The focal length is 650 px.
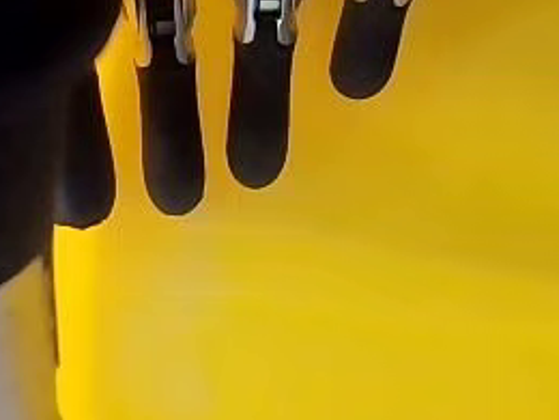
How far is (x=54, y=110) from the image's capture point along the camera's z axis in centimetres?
5.6

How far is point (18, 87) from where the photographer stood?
0.050 meters

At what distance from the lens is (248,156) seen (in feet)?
0.505

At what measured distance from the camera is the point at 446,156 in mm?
193

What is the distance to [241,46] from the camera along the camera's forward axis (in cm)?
13.6

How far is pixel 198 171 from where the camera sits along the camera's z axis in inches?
5.95

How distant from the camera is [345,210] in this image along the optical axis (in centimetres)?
19.0

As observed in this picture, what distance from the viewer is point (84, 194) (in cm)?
13.3
